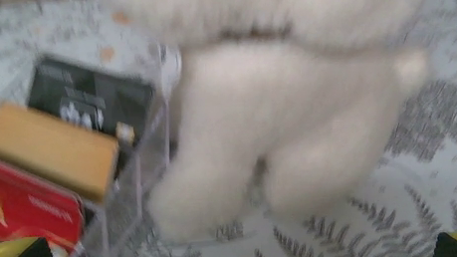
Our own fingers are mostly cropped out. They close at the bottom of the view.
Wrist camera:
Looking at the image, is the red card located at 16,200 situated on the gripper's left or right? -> Left
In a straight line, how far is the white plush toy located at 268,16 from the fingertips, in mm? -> 85 mm
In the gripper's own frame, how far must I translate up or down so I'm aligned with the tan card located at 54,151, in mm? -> Down by 37 mm
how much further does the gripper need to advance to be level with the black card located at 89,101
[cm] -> 13.5 cm
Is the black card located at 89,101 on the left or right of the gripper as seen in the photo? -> Left
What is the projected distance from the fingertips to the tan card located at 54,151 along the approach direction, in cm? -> 10.7 cm
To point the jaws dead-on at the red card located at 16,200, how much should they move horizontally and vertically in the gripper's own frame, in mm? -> Left by 114 mm, down by 55 mm
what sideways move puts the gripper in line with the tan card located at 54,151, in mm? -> Left by 99 mm
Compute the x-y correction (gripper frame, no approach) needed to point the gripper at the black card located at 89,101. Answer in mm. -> Left by 87 mm, down by 21 mm
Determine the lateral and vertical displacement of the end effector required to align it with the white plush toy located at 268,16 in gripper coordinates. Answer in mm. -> Right by 10 mm, up by 41 mm
